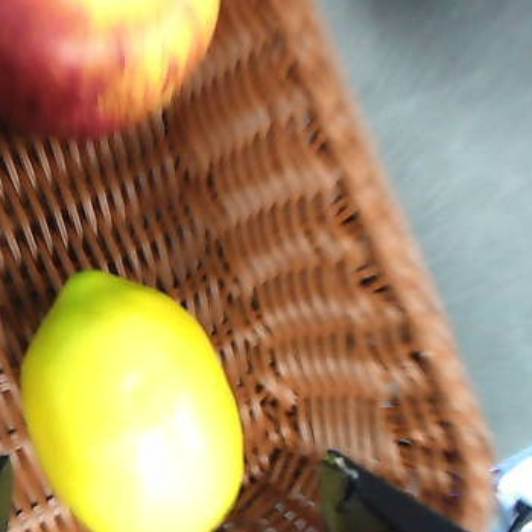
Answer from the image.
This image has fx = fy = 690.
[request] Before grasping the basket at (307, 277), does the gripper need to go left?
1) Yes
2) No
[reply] 2
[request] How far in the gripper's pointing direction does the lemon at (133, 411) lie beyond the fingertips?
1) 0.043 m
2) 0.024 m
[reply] 1
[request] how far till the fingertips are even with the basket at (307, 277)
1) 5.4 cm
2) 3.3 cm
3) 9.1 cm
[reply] 3
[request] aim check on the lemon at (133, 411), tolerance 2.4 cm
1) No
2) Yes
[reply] 2
